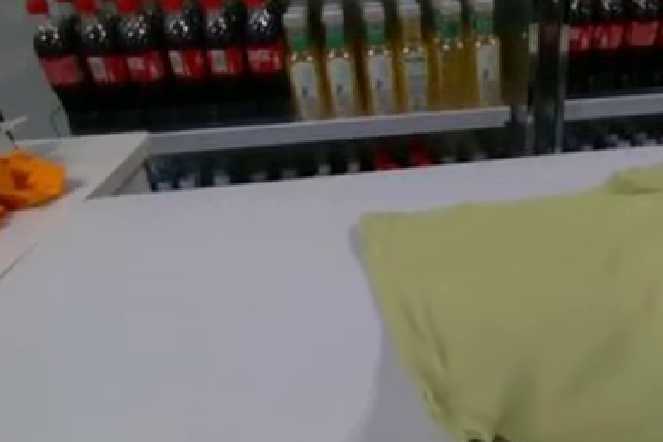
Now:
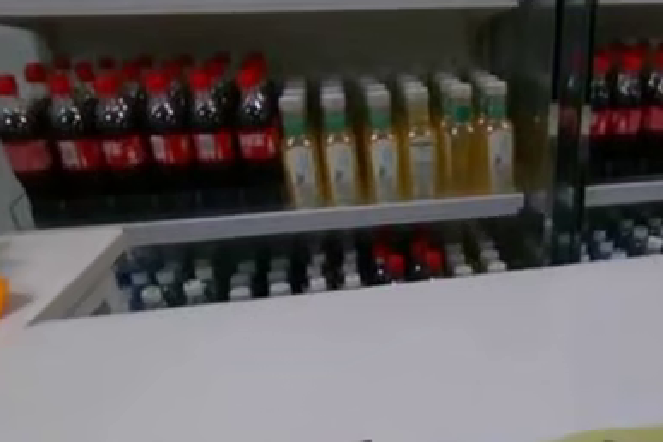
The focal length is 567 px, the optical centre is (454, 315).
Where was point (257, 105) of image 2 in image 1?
[263, 22]
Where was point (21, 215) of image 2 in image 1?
[59, 124]
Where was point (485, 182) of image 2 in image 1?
[474, 96]
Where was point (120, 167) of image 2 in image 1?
[144, 80]
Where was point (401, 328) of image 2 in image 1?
[375, 201]
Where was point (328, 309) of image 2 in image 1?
[319, 188]
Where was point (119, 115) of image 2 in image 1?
[140, 32]
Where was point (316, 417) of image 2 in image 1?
[303, 255]
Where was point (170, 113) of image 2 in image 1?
[185, 30]
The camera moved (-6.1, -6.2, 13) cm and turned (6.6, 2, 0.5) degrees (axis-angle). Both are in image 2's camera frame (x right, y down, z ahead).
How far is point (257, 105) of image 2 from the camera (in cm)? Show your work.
Same point in image 1: (263, 22)
Lens distortion: small
Without the rotation = (263, 22) rotated by (-6.6, -2, -0.5) degrees = (249, 99)
Shift in x = 249 - 257 = -8 px, too small to triangulate
Depth by eye ≈ 93.3 cm
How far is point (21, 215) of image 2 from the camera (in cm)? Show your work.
Same point in image 1: (59, 124)
Lens distortion: small
Without the rotation = (59, 124) rotated by (-6.6, -2, -0.5) degrees = (41, 194)
Shift in y = 194 - 215 = -21 px
Pixels from centre = 194 - 315 = -121 px
Depth = (focal length · move down - pixels from centre · move ahead) / shift = (567 · (-6.2) - (-121) · 13) / (-21) = (-3515.4 - (-1573)) / (-21) = -1942.4 / (-21) = 92.5 cm
